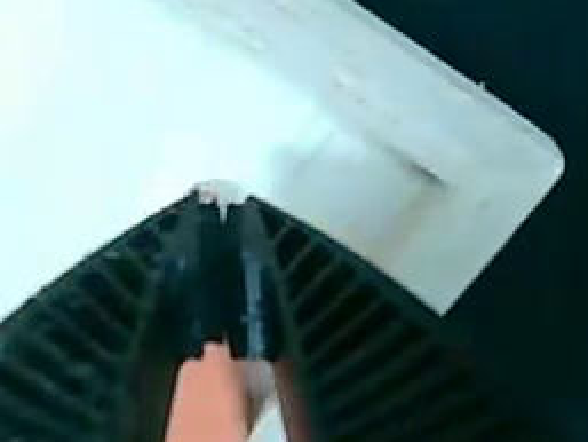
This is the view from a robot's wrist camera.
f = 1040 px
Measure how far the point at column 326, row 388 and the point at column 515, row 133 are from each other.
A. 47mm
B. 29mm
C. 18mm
A.
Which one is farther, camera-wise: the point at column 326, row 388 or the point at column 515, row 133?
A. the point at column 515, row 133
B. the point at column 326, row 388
A.
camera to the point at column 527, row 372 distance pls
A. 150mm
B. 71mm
A.
